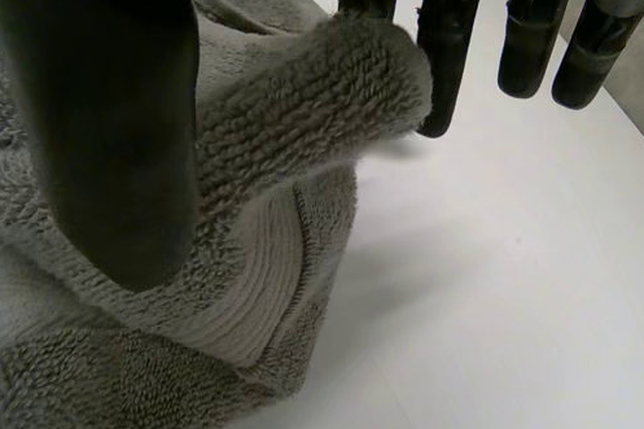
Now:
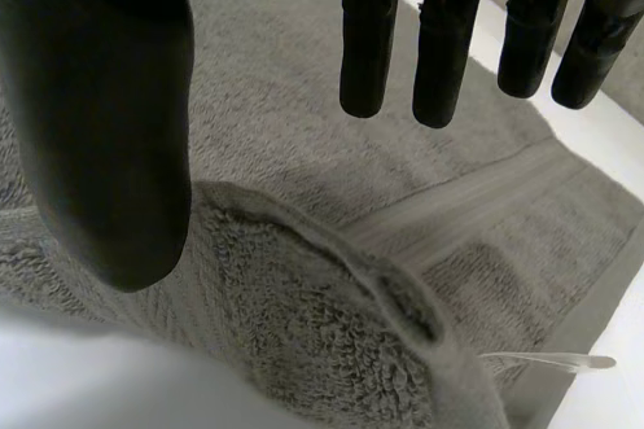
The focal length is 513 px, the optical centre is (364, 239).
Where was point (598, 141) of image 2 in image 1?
[617, 201]
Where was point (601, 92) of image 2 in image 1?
[640, 136]
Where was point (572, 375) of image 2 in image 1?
moved
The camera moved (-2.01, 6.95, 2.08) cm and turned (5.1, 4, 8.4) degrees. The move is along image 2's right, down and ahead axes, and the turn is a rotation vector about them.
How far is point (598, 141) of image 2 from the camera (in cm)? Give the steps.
Match in image 1: (617, 201)
Lens distortion: small
Without the rotation = (617, 201) rotated by (-5.1, -4, -8.4) degrees = (568, 214)
Shift in y = 214 - 141 = 73 px
Pixels from centre = 214 - 239 = -25 px
Depth = (focal length * move down - pixels from centre * move ahead) / shift = (513 * 6.95 - (-25) * 2.08) / 73 = (3565.35 - (-52)) / 73 = 3617.35 / 73 = 49.6 cm
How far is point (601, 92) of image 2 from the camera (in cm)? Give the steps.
Match in image 1: (640, 136)
Lens distortion: small
Without the rotation = (640, 136) rotated by (-5.1, -4, -8.4) degrees = (578, 151)
Shift in y = 151 - 92 = 59 px
Pixels from centre = 151 - 239 = -88 px
Depth = (focal length * move down - pixels from centre * move ahead) / shift = (513 * 6.95 - (-88) * 2.08) / 59 = (3565.35 - (-183.04)) / 59 = 3748.39 / 59 = 63.5 cm
